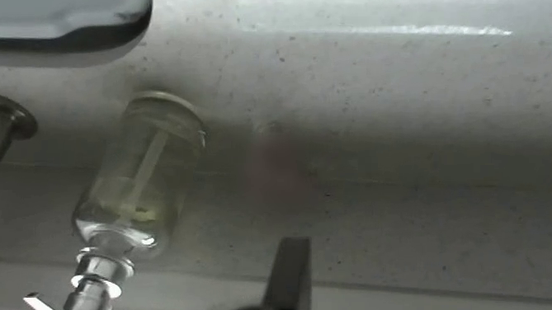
Can you tell me which is farther away, the surface at (516,213) or the surface at (484,36)?
The surface at (516,213).
Estimate how far from the lens the surface at (542,183) is. I need it in cm.
Around 48.1cm.
For this image, is the surface at (296,211) less than 20cm away from the camera? Write 1 for yes and 0 for no.
0
Can you tell how far the surface at (89,60) is from the camera (cm)?
Around 49.9cm.
camera to the surface at (270,216) distance pls
I need it in cm.
Around 52.7cm.
Say the depth of the surface at (525,123). I need it in cm.
Around 43.4cm.
How far off is the surface at (484,36) from the surface at (516,213) (cm)?
Around 16.8cm.
